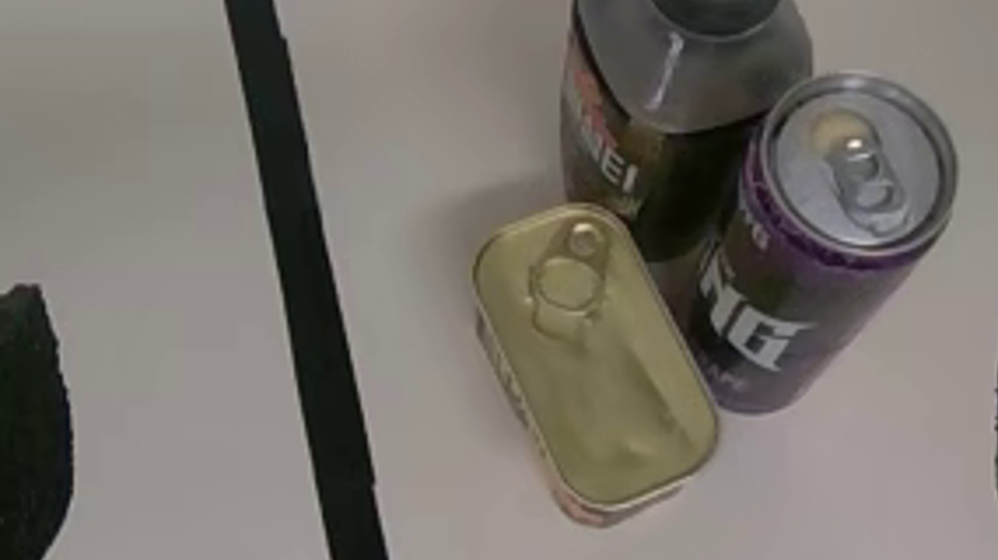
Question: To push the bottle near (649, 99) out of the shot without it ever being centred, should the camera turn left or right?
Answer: left

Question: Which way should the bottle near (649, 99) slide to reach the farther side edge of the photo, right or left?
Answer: left

